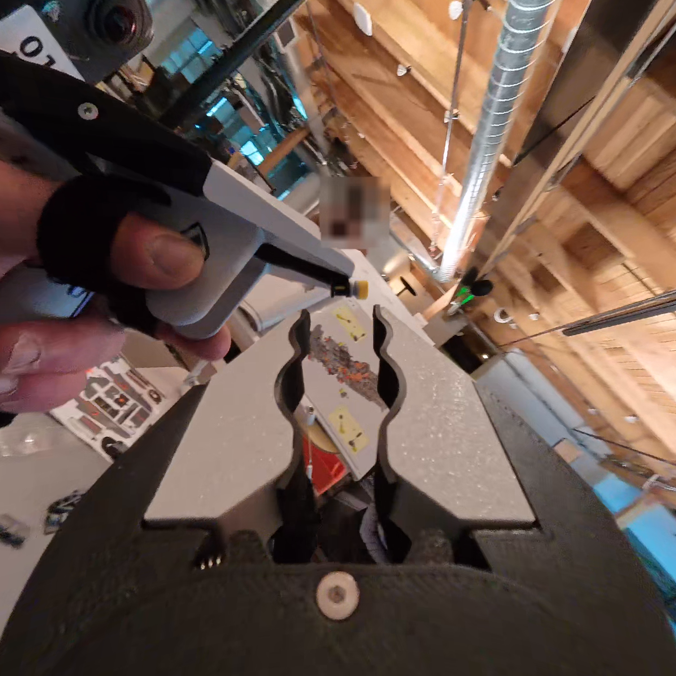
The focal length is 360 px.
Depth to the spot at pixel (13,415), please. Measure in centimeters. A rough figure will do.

Looks like 14 centimeters.

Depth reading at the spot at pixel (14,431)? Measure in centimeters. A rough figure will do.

Somewhere near 33 centimeters.

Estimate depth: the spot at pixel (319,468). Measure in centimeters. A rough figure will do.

The depth is 63 centimeters.

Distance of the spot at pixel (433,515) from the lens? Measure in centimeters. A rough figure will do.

The camera is 6 centimeters from the spot at pixel (433,515).

